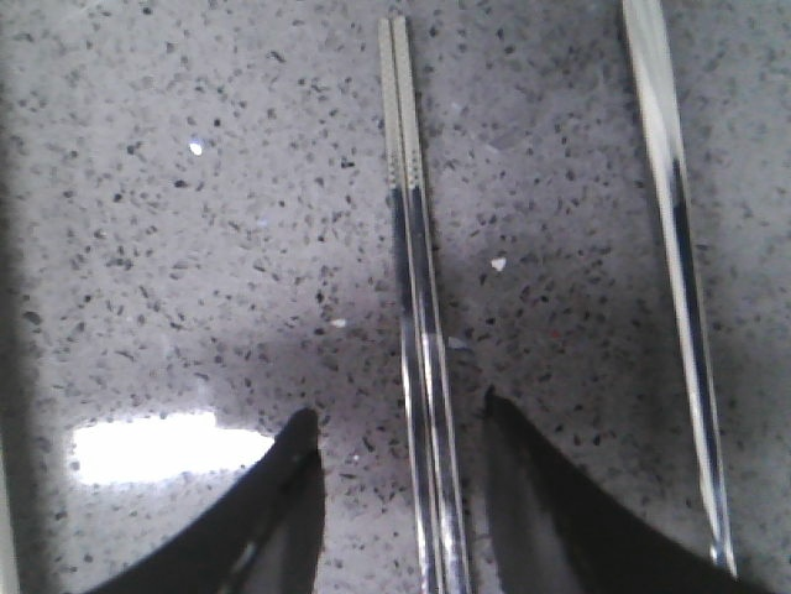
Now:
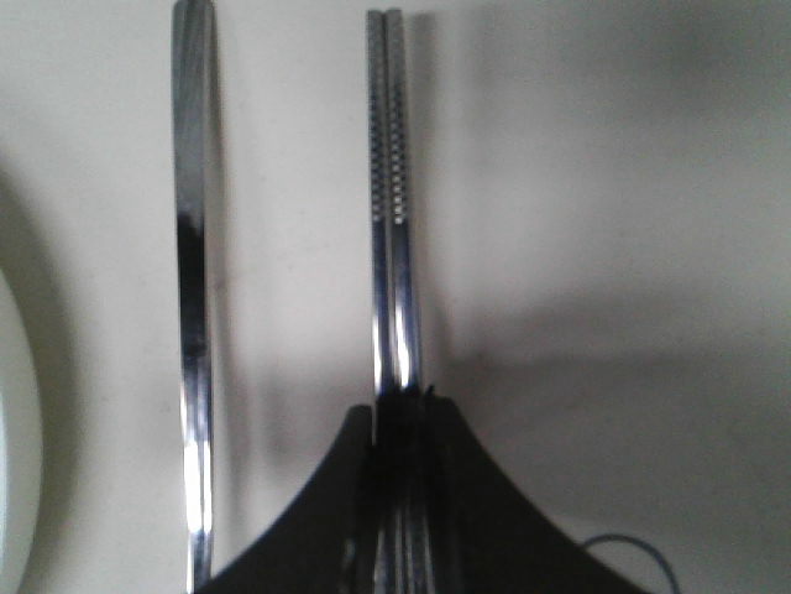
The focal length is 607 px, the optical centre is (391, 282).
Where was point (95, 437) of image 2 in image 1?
out of view
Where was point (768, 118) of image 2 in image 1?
out of view
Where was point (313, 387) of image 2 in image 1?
out of view
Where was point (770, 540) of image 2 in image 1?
out of view
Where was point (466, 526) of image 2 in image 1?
on the gripper
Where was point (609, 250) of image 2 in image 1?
out of view
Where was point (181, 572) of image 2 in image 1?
out of view
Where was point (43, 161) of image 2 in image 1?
out of view
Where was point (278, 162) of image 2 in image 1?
out of view
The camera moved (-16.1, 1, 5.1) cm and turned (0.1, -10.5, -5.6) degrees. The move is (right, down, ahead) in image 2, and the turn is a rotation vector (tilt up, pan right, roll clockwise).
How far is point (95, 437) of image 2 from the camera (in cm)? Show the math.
Match in image 1: out of view, so can't triangulate
Depth ≈ 15.0 cm
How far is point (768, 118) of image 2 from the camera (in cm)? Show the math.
Match in image 1: out of view, so can't triangulate
Depth ≈ 11.8 cm
